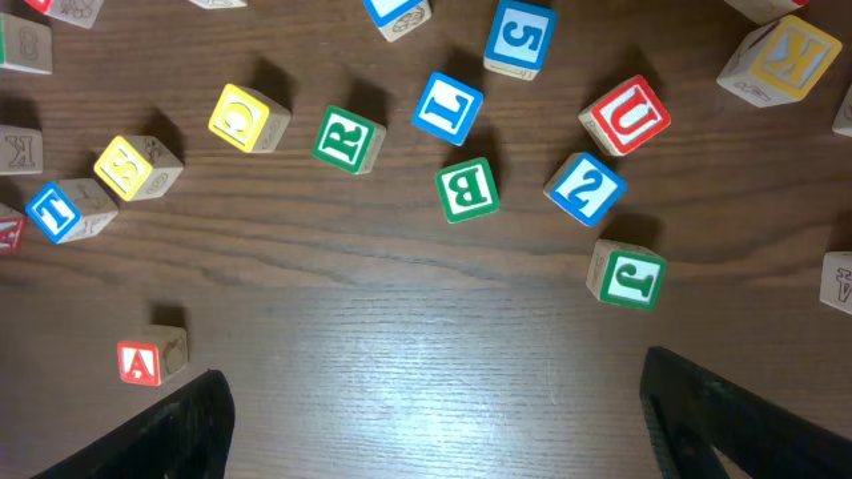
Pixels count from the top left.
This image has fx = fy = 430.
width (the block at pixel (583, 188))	0.03 m
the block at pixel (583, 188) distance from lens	0.23 m
